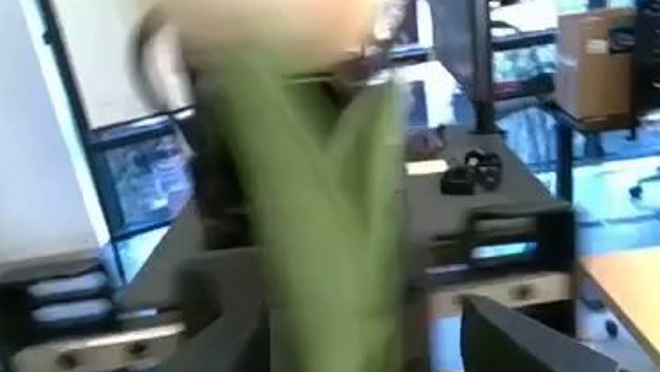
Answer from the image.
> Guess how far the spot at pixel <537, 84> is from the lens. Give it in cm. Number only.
260.2
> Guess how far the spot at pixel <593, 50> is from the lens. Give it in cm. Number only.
216.5
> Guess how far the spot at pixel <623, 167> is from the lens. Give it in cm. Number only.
371.2
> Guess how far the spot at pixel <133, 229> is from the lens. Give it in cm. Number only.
338.3
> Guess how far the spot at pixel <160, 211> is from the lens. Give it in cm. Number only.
338.1
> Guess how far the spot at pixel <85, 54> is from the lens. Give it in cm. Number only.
287.5
